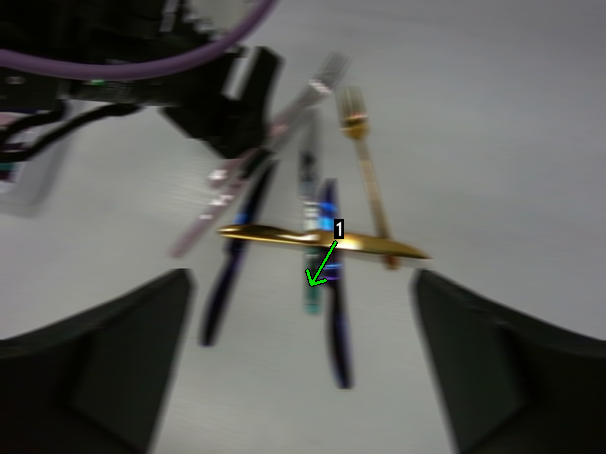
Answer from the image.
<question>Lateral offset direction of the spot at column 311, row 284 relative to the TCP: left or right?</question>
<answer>I'm going with right.</answer>
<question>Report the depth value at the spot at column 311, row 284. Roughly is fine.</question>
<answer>I'd estimate 15 inches.</answer>
